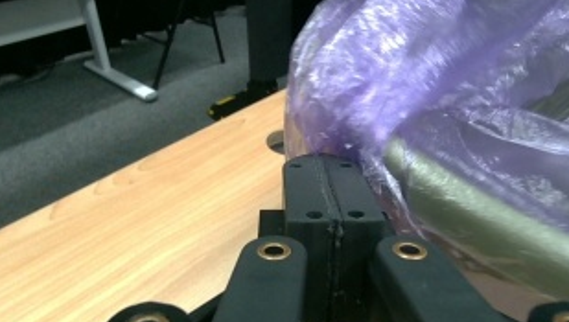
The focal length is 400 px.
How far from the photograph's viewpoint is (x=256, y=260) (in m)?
0.071

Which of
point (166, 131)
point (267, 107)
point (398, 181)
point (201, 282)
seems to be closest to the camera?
point (398, 181)

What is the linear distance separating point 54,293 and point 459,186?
0.935ft

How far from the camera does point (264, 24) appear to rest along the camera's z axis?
1450 millimetres

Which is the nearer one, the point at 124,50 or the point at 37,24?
the point at 37,24

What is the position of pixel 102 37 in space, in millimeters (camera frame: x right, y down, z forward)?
(-832, -561, 1854)

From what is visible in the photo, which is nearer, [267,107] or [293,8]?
[267,107]

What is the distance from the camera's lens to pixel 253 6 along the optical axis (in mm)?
1435

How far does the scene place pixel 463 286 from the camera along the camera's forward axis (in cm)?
6.5

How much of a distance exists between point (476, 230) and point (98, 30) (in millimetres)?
2033

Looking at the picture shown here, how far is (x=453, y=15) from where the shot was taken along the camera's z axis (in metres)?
0.157

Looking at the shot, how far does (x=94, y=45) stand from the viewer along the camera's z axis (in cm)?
186.0

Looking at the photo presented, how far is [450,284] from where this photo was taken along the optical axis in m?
0.066

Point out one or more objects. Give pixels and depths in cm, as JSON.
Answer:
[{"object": "liner", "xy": [374, 159], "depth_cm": 11.4}]

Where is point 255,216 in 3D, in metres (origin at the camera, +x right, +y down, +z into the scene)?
(-0.026, 0.049, 0.348)

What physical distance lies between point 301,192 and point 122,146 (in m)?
1.545

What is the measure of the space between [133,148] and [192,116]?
0.987 feet

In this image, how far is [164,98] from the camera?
1808 mm
